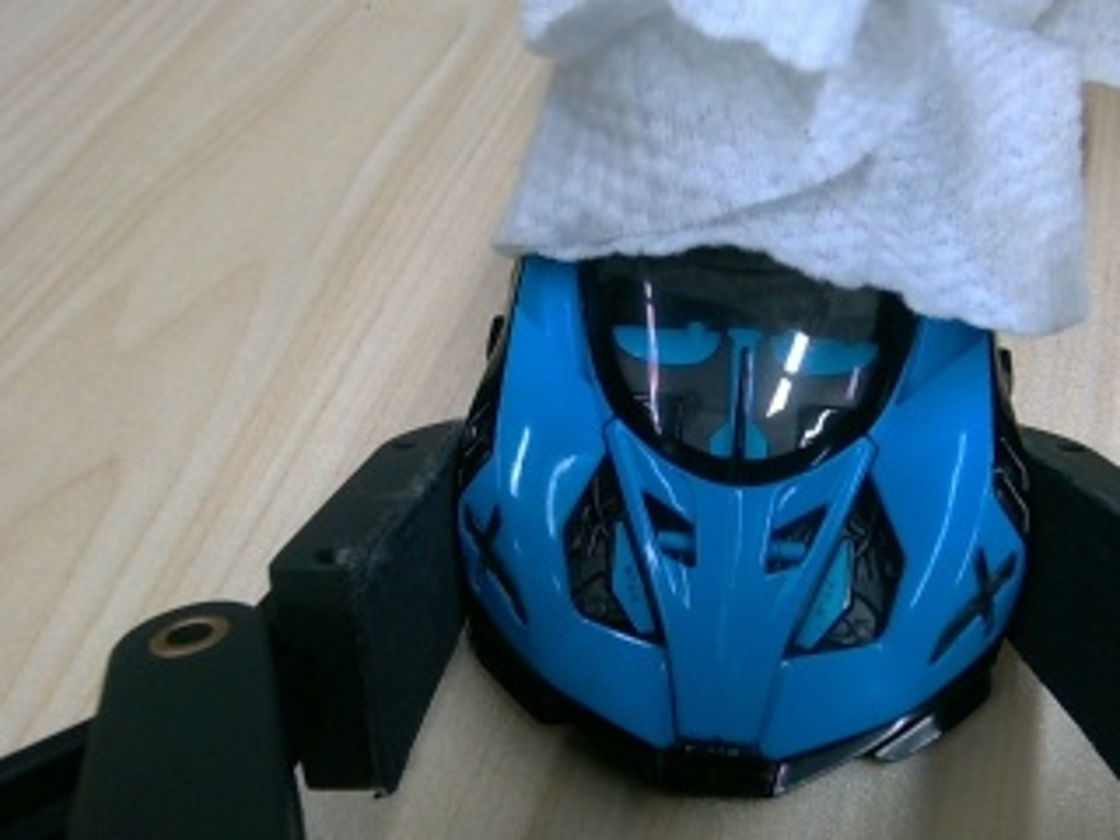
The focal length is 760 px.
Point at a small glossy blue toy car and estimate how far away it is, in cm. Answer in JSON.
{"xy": [743, 512], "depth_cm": 7.6}
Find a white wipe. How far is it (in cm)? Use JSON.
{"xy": [841, 134], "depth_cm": 8.3}
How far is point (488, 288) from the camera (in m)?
0.132
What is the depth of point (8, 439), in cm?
12.3
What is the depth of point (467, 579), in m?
0.083
